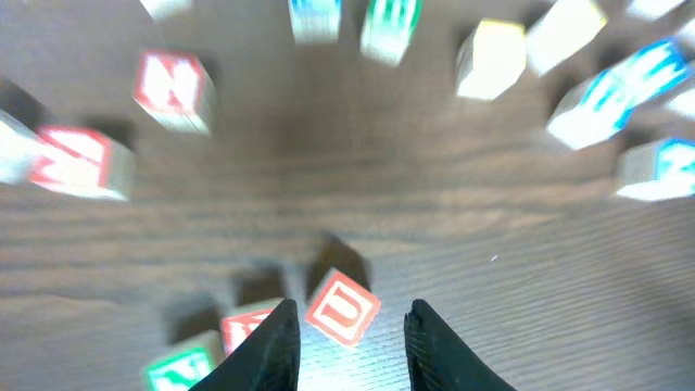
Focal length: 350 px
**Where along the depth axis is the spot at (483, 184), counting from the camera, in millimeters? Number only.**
238

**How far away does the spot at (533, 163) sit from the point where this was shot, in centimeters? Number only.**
25

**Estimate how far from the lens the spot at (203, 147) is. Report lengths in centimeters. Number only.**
22

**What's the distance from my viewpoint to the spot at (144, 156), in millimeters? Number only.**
213

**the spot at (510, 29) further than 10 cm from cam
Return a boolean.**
true

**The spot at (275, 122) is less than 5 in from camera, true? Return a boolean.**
false

